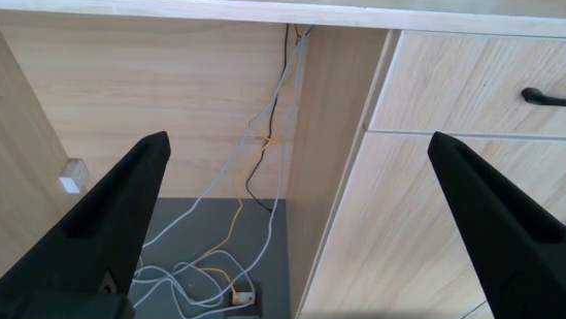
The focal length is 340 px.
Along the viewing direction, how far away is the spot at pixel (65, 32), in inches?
33.5

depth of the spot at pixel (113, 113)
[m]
1.036

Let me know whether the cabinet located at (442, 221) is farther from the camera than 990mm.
No.

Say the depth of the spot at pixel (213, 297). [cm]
110.6

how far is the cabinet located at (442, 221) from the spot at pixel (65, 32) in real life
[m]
0.957

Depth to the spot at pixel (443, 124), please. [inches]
16.1

